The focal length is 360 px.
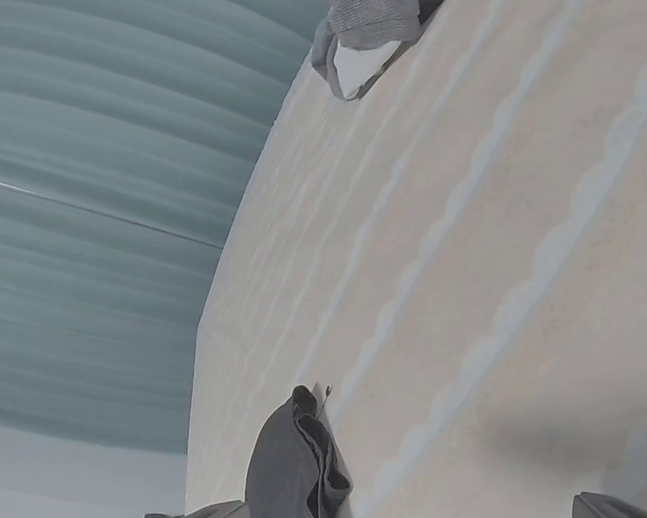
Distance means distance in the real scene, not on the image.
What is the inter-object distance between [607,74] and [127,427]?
106.54 inches

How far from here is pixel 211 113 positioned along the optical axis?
1.50 metres

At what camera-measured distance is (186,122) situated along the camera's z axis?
1.50m

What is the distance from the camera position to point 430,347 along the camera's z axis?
170mm

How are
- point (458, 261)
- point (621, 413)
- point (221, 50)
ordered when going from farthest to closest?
point (221, 50) > point (458, 261) > point (621, 413)

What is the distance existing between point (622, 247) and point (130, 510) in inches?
106.54

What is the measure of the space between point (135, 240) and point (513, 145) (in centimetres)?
179.6

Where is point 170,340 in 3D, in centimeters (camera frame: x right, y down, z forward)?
(-86.4, 42.3, 192.5)

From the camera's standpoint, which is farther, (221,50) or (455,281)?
(221,50)

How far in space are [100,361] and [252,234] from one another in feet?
5.42

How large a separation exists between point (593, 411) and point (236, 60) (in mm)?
1661

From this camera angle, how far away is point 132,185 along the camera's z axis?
1560mm

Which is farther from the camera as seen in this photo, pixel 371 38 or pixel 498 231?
pixel 371 38

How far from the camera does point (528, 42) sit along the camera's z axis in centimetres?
17.5

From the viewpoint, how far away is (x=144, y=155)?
4.983ft

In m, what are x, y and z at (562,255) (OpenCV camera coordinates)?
(0.090, -0.004, 0.118)

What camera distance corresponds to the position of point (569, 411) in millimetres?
93

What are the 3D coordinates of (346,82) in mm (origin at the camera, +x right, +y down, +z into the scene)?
(21, -203, 402)

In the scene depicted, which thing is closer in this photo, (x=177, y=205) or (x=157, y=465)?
(x=177, y=205)

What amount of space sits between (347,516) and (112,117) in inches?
67.45

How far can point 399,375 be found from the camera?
0.19 meters

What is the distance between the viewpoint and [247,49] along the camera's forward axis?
4.651 feet

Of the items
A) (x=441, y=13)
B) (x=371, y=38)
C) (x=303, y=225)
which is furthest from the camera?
(x=303, y=225)
